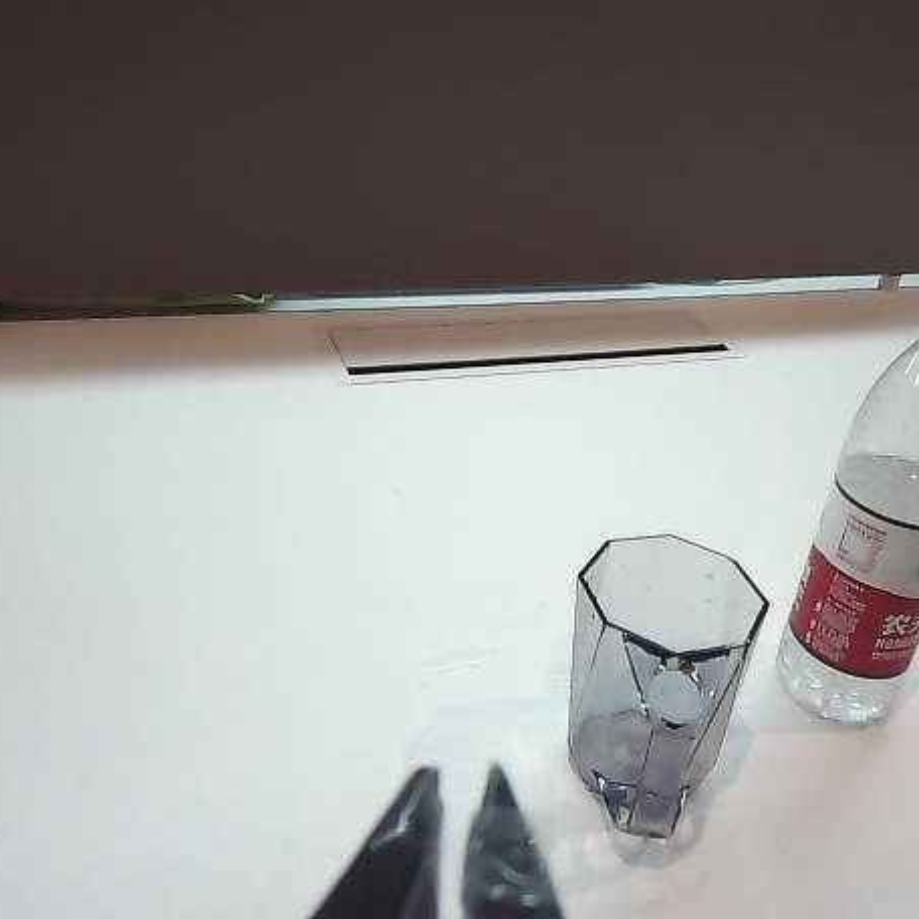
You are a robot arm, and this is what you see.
Measured from the camera, the bottle is 414 mm away.
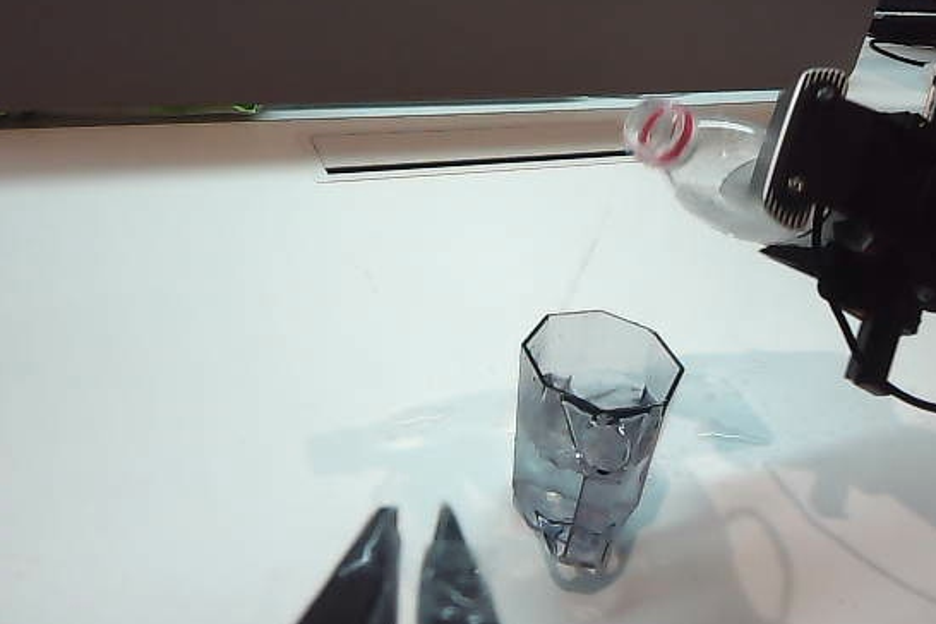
Measured from the camera, the bottle is 384 mm away.
